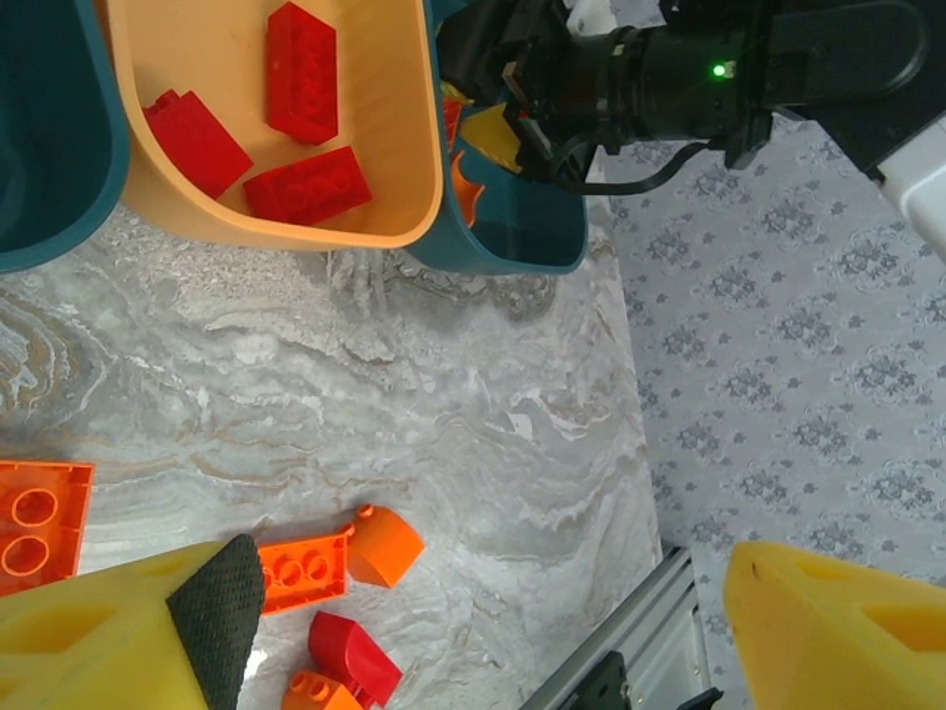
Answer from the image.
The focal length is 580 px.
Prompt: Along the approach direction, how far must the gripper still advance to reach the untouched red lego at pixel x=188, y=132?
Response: 19.2 cm.

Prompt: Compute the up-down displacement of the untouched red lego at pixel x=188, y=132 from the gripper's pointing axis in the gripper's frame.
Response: 5.2 cm up.

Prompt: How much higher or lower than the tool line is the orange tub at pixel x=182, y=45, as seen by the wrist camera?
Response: 8.8 cm up.

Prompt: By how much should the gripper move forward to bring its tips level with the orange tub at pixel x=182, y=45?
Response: 24.5 cm.

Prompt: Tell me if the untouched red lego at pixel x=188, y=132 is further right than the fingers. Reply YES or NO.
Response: NO.

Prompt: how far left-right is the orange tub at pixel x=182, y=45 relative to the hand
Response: 14.8 cm left.

